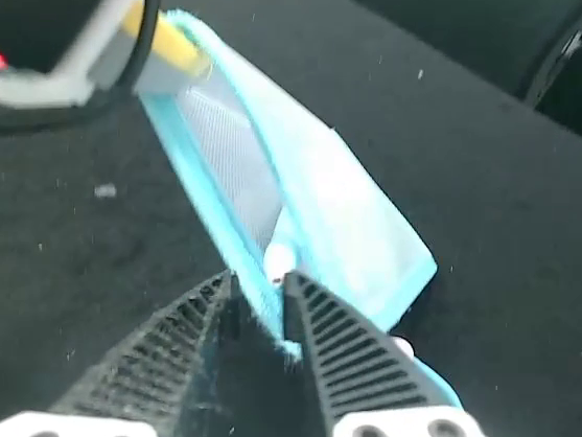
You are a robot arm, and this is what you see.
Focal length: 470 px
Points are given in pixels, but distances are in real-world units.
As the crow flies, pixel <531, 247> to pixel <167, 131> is 27.8 centimeters.
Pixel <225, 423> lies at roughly 24.0 centimeters from the camera.
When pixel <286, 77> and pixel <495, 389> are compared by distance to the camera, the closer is pixel <495, 389>.
